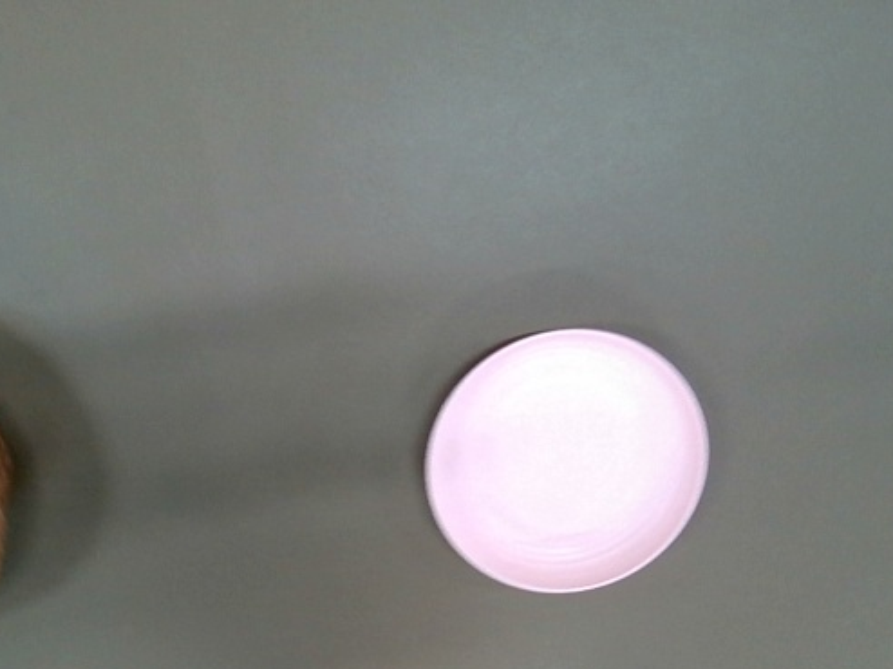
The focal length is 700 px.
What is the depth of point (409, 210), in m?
0.465
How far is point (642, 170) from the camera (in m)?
0.459
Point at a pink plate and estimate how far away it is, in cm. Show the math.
Pixel: (568, 452)
Edges: (425, 461), (707, 461)
Span in pixels = 707 - 425 = 282 px
True span ≈ 20.3 cm
Distance from the camera = focal length × true span / span in pixels = 700 × 20.3 / 282 = 50.4 cm
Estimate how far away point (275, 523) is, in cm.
53.1
